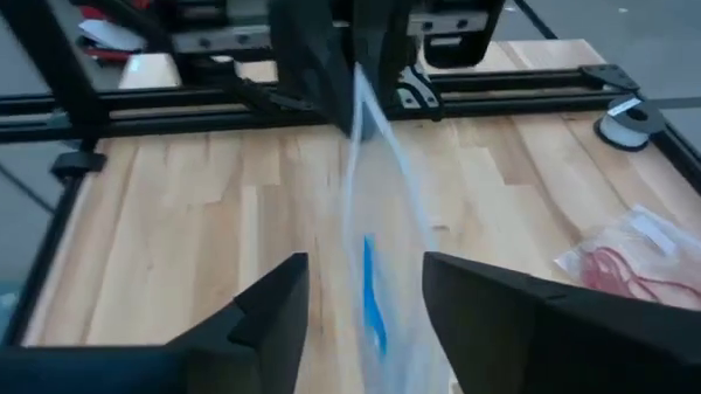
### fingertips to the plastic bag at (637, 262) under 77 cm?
yes

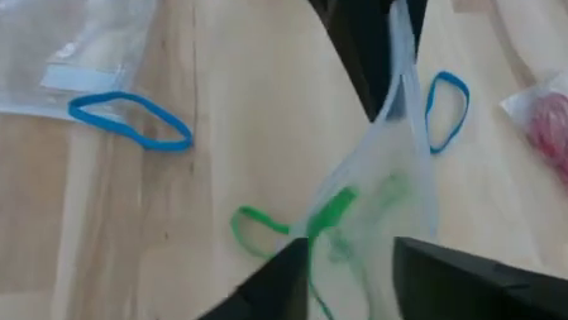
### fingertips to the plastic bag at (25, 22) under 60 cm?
yes

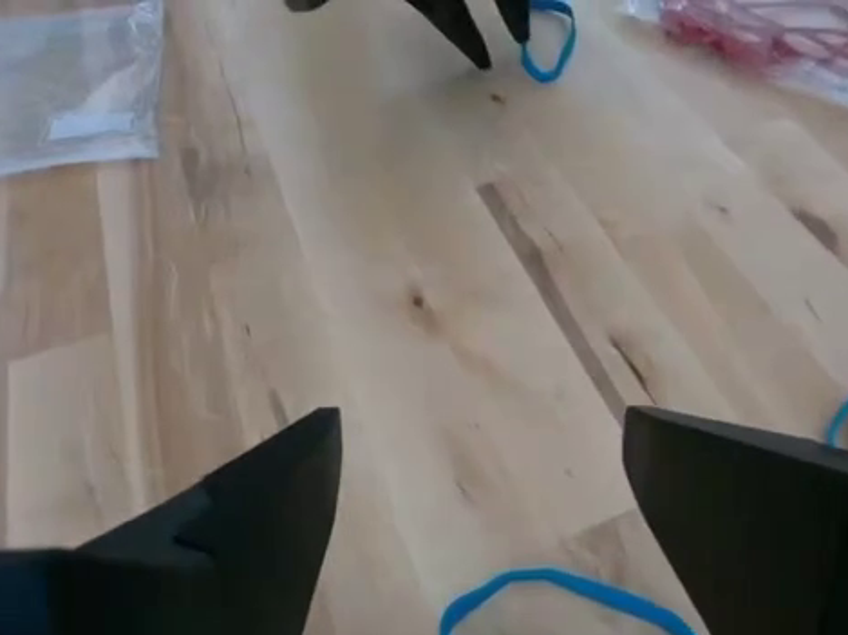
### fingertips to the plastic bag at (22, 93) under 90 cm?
yes

